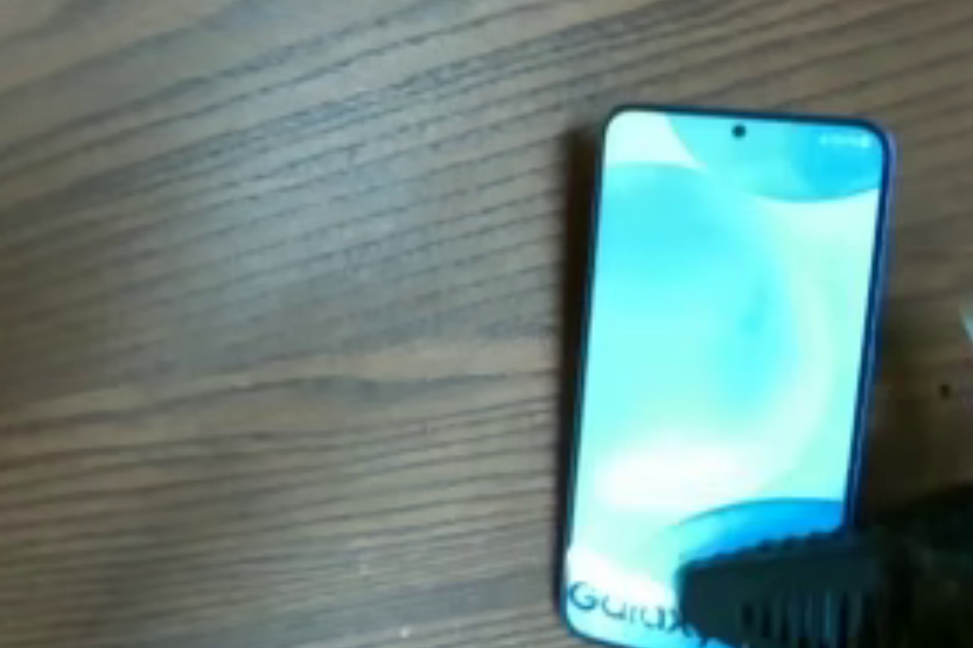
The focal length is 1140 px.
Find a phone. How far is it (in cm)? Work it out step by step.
Position in the image: (743, 190)
Endpoints: (582, 382), (864, 408)
Apparent span = √((864 − 582)² + (408 − 382)²) = 283 px
Physical span ≈ 7.7 cm
Depth = focal length × physical span / apparent span = 1140 × 7.7 / 283 = 31.0 cm
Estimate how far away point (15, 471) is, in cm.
31.9
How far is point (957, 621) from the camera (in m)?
0.088
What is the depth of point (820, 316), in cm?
31.5
